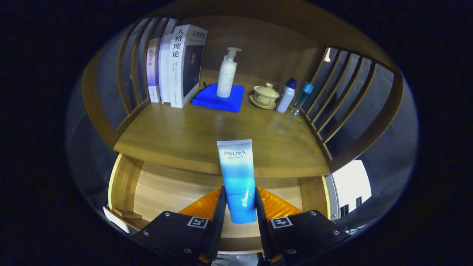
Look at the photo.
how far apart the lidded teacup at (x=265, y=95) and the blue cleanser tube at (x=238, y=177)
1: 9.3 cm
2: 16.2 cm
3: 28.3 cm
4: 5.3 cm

3

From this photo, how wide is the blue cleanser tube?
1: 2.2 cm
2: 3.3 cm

2

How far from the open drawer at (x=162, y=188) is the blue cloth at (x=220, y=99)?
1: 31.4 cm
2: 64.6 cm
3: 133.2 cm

1

